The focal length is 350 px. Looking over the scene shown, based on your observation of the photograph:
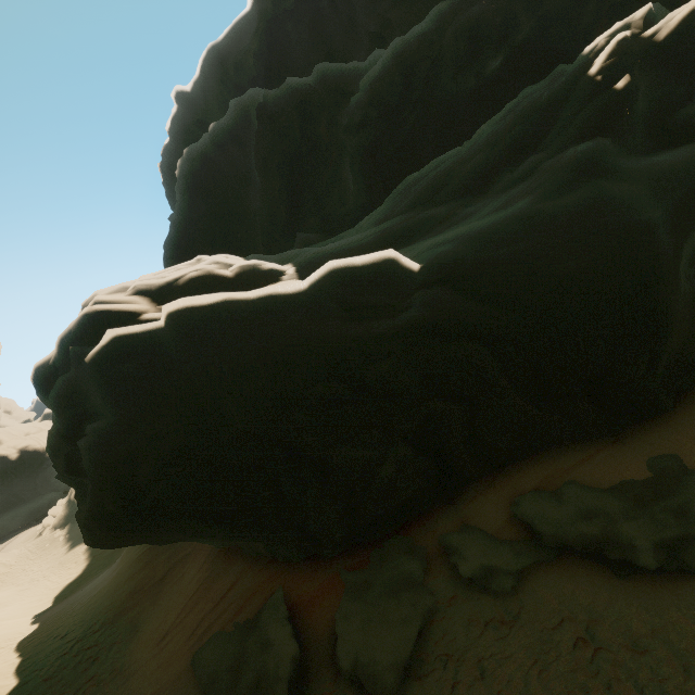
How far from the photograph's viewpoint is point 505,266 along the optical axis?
698cm

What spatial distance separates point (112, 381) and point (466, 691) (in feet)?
30.2

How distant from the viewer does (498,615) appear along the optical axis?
23.3 ft

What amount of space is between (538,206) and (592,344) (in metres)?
3.18

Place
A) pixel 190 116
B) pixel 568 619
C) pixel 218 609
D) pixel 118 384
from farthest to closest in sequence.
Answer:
1. pixel 190 116
2. pixel 218 609
3. pixel 118 384
4. pixel 568 619

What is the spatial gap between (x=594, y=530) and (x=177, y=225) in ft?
95.0

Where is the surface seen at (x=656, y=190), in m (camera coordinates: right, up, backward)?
(6.44, 3.27, -7.25)

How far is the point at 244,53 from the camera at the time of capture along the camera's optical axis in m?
38.5

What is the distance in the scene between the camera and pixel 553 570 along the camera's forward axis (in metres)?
7.29

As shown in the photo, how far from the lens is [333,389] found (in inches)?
311

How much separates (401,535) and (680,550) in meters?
5.76

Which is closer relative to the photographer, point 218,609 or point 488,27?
point 218,609

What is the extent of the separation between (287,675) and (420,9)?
2358 inches

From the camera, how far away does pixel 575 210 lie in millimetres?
6855

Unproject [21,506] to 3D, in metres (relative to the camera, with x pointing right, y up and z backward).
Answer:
(-38.12, -18.58, -40.59)

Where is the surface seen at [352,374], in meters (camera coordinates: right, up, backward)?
(0.12, -0.63, -8.20)

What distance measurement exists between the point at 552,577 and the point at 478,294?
6.07 meters

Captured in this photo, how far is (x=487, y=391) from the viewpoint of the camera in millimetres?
8977

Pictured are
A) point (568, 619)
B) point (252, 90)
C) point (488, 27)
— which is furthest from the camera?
point (252, 90)

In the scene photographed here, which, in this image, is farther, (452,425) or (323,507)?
(452,425)

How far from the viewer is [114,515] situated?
8.55 m

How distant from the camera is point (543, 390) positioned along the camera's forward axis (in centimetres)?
834
